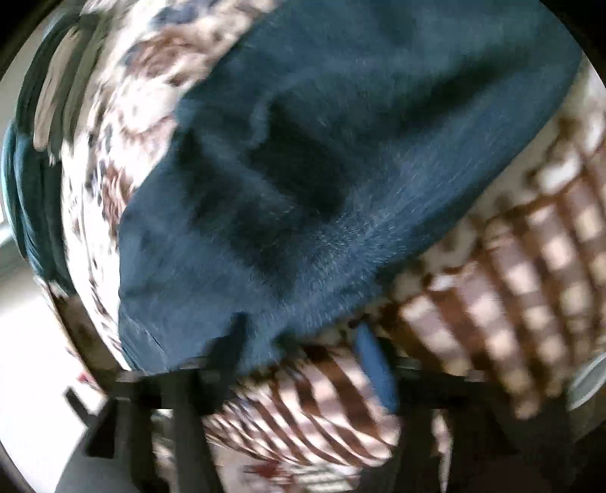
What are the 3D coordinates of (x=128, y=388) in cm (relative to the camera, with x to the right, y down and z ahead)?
(-6.3, 4.8, 5.8)

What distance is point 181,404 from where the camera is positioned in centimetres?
5.6

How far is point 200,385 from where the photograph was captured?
0.069 m

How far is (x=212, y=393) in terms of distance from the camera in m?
0.068

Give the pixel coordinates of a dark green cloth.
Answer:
(30, 190)

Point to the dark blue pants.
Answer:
(322,152)

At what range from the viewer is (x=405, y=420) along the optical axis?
50 millimetres

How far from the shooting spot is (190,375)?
71 mm

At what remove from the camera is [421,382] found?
6.2 centimetres

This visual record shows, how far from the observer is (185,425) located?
0.047 m

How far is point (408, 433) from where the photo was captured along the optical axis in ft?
0.148

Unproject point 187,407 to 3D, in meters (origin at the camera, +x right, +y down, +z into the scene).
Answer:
(-0.035, 0.046, 0.055)
